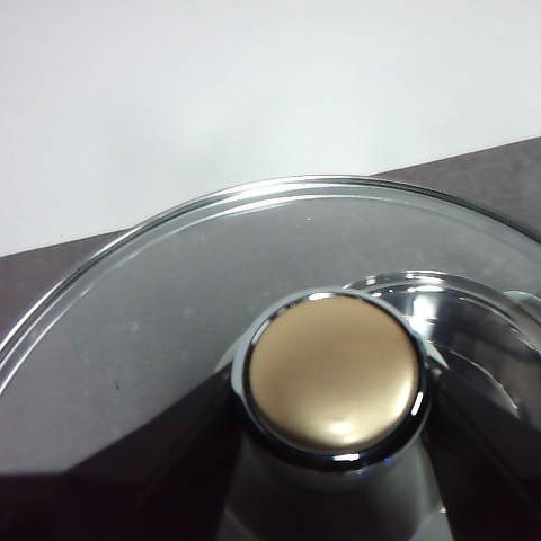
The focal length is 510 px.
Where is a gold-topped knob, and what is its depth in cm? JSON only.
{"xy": [335, 363], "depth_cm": 10.2}
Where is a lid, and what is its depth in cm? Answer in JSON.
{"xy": [139, 326], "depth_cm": 62.1}
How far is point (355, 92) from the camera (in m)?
0.770
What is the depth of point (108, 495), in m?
0.066
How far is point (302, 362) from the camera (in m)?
0.103
